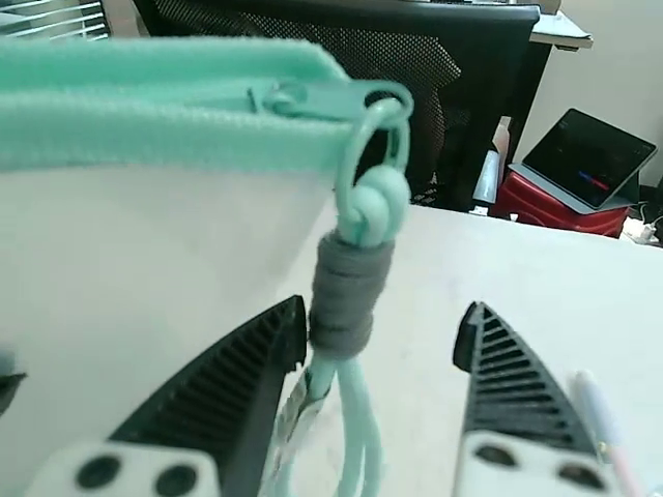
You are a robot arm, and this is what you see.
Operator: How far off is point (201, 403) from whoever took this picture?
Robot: Its depth is about 9.3 cm.
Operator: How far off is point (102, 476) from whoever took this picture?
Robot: Its depth is about 7.3 cm.
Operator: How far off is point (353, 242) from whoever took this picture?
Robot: Its depth is about 12.0 cm.
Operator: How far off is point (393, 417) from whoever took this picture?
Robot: Its depth is about 27.0 cm.
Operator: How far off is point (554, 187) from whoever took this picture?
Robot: Its depth is about 123.4 cm.
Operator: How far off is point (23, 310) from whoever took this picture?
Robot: Its depth is about 31.7 cm.
